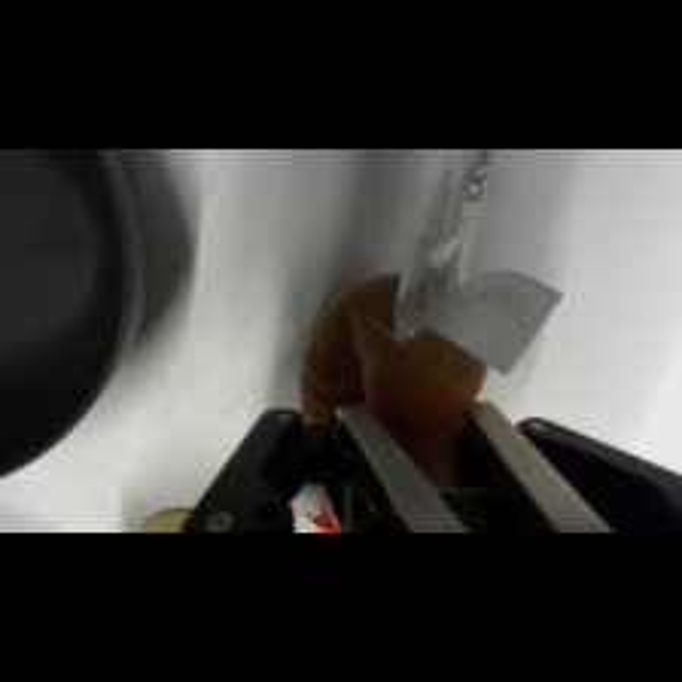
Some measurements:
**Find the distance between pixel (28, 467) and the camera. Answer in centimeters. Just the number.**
19.0

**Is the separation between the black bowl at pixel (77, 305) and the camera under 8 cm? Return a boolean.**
false

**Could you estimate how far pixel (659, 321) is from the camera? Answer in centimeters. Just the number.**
19.3

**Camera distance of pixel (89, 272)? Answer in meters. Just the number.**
0.168

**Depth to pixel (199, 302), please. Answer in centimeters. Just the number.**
17.5

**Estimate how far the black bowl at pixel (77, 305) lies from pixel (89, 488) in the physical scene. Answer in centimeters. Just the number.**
9.8

